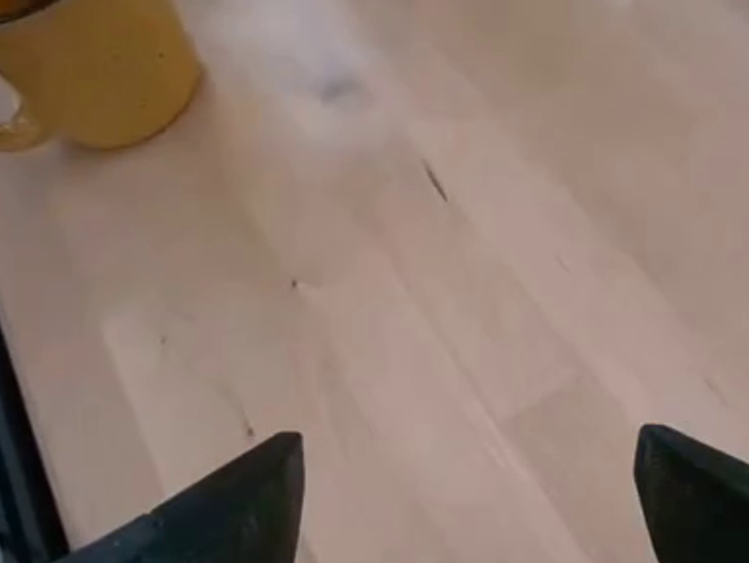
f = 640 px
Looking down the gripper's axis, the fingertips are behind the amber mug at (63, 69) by 24.4 centimetres.
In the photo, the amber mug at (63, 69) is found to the left of the gripper.
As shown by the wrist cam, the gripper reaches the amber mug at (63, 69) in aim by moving up.
